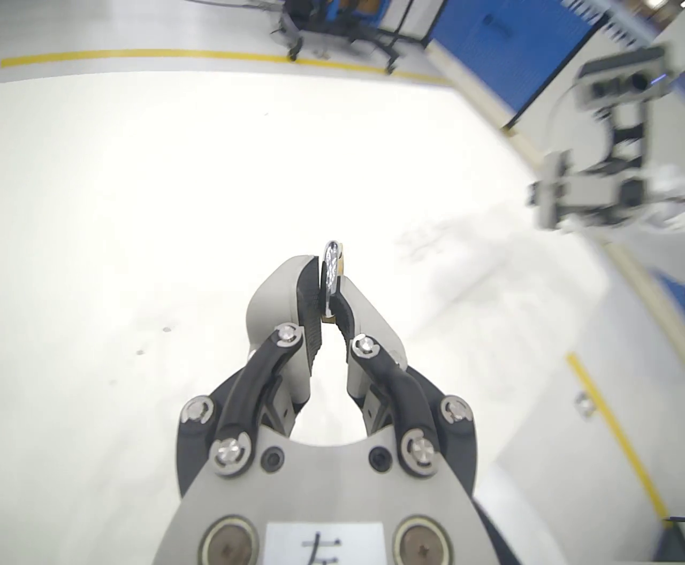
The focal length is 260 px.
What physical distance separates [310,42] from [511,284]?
8.704 ft

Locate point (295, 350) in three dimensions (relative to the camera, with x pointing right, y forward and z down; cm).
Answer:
(-1.3, 8.6, 2.3)

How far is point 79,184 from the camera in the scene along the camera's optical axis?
8.51 inches

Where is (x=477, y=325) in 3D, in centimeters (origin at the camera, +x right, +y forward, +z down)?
(18.1, 31.5, 5.3)

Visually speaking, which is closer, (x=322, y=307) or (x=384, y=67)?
(x=322, y=307)

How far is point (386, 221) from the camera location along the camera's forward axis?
330 millimetres

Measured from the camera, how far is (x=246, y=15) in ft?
6.296

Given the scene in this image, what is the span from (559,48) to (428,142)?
9.738 feet

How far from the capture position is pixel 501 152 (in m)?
0.567

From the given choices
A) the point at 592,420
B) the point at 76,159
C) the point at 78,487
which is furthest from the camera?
the point at 592,420

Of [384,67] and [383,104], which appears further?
[384,67]

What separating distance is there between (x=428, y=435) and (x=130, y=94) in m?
0.428

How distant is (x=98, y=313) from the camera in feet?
0.603

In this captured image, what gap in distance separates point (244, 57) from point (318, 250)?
83.94 inches

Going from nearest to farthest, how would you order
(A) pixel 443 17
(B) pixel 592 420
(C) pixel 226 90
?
(C) pixel 226 90
(B) pixel 592 420
(A) pixel 443 17

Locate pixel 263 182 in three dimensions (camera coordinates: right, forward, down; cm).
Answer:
(-7.9, 28.9, -11.5)

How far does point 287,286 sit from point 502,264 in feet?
1.314

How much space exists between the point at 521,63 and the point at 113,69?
329.5 centimetres

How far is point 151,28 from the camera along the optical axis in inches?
58.33

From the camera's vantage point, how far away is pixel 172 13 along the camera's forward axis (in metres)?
1.615

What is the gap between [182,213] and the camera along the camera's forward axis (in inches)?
9.45

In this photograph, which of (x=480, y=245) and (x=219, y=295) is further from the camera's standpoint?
(x=480, y=245)

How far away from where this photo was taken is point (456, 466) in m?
0.060
